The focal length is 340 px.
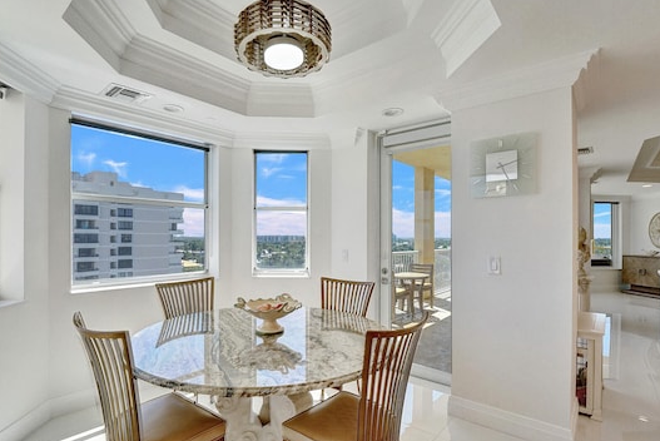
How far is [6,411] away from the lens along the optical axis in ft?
6.69

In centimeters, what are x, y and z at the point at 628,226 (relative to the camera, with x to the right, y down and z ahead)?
(758, 18, 926)

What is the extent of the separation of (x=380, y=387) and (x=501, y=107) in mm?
2105

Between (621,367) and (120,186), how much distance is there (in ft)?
17.2

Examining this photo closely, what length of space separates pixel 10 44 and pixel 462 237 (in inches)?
126

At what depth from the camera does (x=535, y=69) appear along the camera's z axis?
2310mm

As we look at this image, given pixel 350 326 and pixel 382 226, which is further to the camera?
pixel 382 226

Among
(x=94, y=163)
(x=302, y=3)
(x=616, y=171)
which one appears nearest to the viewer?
(x=302, y=3)

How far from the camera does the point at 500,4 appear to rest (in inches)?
67.5

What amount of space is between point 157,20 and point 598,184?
320 inches

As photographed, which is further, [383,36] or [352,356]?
[383,36]

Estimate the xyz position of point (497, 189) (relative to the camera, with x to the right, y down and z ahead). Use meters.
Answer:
(1.17, -0.21, 2.50)

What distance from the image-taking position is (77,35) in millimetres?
1906

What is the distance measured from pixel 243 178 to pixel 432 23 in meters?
2.44

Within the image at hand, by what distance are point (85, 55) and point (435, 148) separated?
285 centimetres

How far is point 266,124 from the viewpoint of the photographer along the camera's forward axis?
347 cm

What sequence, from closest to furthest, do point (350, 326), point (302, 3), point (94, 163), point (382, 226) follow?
point (302, 3), point (350, 326), point (94, 163), point (382, 226)

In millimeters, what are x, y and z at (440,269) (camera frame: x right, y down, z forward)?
(1063, 492, 3411)

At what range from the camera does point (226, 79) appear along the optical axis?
2.94m

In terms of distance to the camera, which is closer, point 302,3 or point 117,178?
point 302,3

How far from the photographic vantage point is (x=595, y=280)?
8.88 metres

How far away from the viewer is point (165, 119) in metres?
3.25

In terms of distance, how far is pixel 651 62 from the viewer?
2223 millimetres
